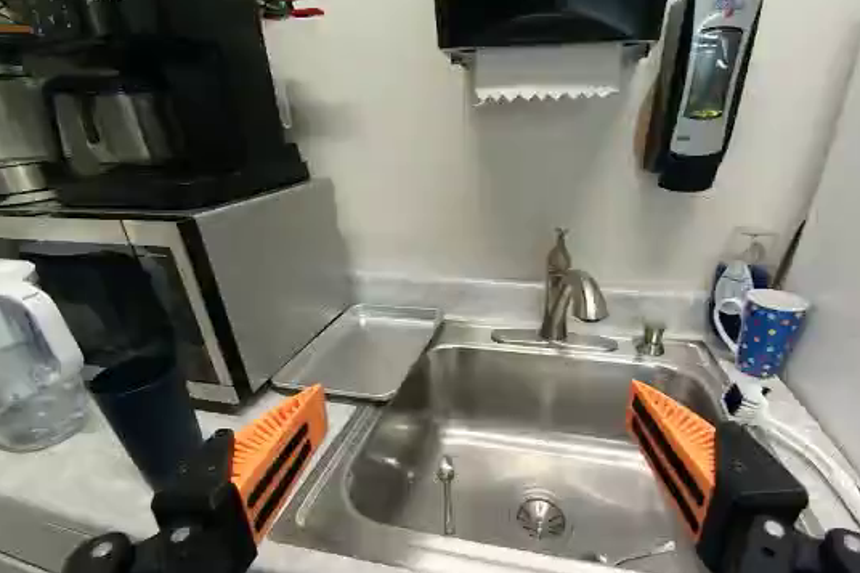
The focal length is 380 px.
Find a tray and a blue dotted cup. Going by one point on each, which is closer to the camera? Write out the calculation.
Tray: at (365, 355), depth ≈ 74.8 cm
Blue dotted cup: at (770, 313), depth ≈ 62.4 cm
Comparison: 62.4 < 74.8
Answer: blue dotted cup
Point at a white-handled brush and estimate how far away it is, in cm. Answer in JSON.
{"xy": [745, 402], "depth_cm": 56.2}
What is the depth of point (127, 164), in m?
0.591
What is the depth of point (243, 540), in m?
0.119
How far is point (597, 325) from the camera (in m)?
0.839
